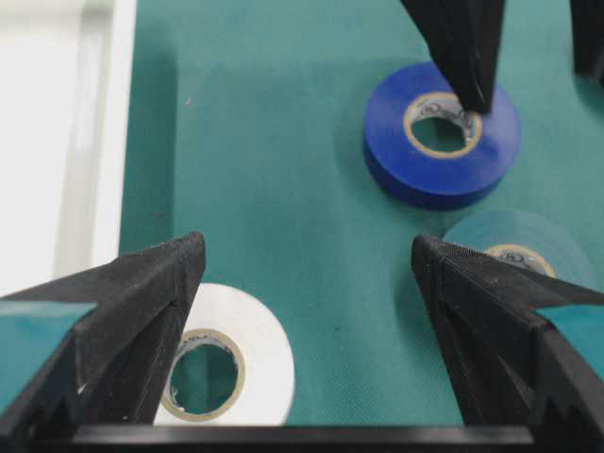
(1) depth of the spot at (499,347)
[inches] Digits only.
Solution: 4
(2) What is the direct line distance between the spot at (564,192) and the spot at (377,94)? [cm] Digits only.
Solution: 10
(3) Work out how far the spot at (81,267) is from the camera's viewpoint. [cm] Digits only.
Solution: 28
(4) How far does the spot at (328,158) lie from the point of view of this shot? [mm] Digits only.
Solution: 300
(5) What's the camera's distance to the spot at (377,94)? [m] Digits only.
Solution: 0.30
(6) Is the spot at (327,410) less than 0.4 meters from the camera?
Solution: yes
